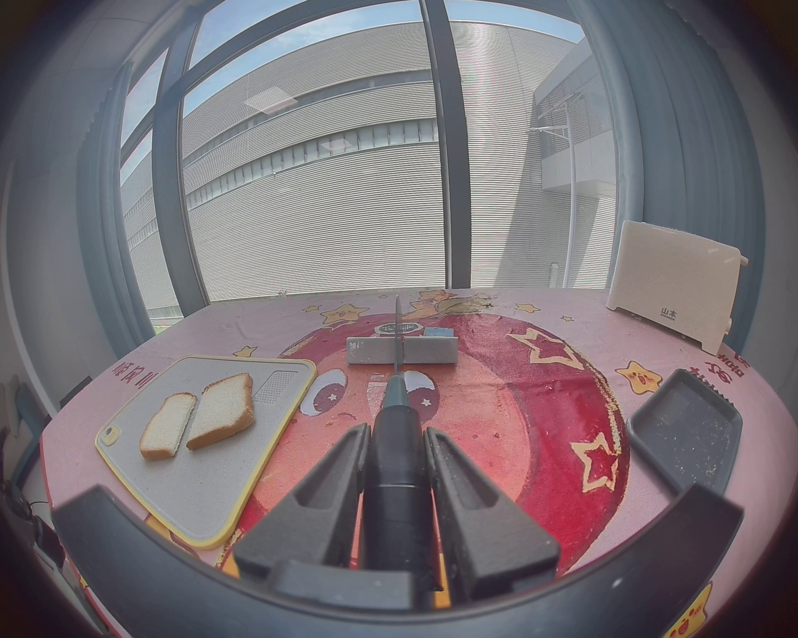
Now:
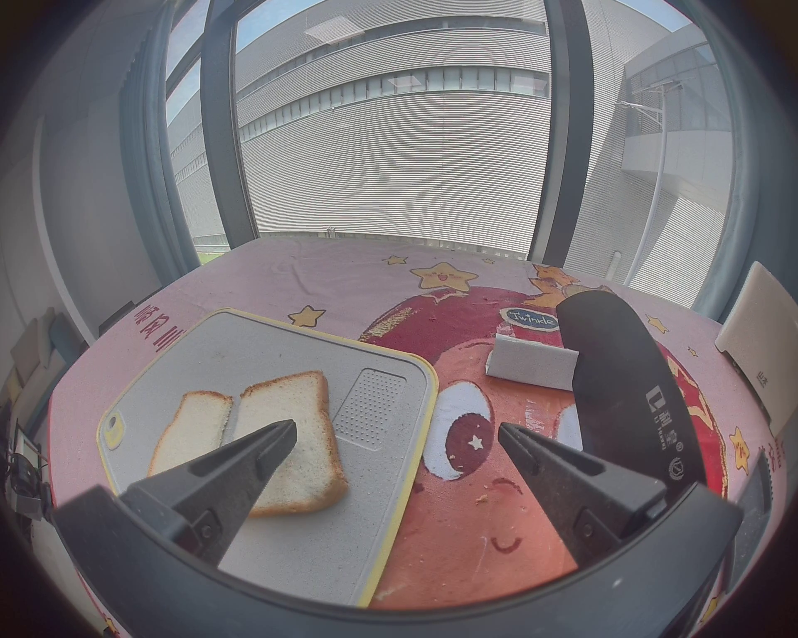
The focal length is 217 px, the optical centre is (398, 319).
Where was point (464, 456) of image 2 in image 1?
[323, 404]
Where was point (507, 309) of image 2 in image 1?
[381, 325]
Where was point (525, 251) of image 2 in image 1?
[444, 283]
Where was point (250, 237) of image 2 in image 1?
[202, 305]
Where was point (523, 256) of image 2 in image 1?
[440, 287]
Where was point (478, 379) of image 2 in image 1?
[343, 367]
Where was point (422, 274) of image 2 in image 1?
[328, 314]
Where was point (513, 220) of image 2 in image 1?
[425, 260]
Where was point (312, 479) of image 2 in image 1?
[234, 414]
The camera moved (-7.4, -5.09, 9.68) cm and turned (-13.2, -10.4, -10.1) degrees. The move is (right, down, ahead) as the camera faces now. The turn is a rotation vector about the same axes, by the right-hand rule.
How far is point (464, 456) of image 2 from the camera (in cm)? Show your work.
Same point in image 1: (323, 404)
Lens distortion: too large to triangulate
Depth by eye ~ 9.9 cm
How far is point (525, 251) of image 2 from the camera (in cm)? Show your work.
Same point in image 1: (444, 283)
Lens distortion: too large to triangulate
Depth by eye ~ 65.1 cm
